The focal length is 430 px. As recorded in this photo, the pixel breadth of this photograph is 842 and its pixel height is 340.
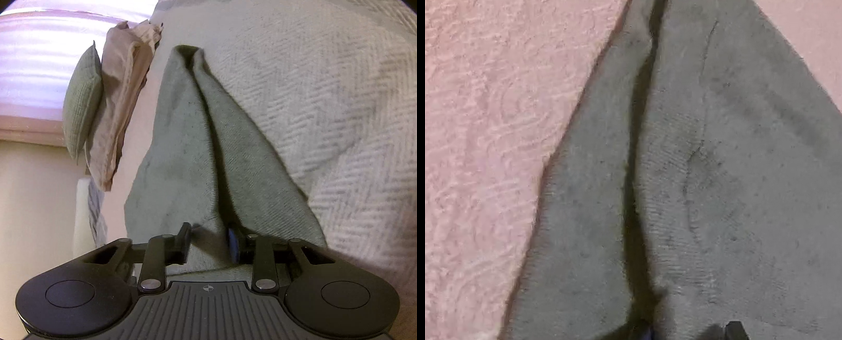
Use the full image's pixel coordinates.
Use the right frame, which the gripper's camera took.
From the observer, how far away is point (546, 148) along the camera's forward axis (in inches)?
5.56

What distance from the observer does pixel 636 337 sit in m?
0.12

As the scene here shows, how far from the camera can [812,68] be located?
29.3 centimetres

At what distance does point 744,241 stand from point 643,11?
11.4 centimetres

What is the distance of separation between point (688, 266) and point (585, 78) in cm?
8.0

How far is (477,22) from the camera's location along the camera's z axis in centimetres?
13.2

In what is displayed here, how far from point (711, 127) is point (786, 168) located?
5.9cm

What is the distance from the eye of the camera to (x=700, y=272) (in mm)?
159

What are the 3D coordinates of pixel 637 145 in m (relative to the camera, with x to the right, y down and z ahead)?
(0.001, -0.009, 0.167)

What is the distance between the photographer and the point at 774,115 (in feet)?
0.73

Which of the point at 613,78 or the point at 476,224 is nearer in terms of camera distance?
the point at 476,224

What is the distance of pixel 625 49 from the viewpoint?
0.17 meters

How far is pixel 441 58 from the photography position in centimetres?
12.2

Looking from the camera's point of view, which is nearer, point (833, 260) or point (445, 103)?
point (445, 103)

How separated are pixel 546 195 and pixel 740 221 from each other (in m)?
0.09

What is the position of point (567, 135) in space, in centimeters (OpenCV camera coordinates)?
(-2.3, -1.2, 14.8)

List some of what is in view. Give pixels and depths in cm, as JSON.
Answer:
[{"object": "grey-green towel", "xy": [750, 162], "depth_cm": 19.9}]

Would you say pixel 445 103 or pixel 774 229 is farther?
pixel 774 229
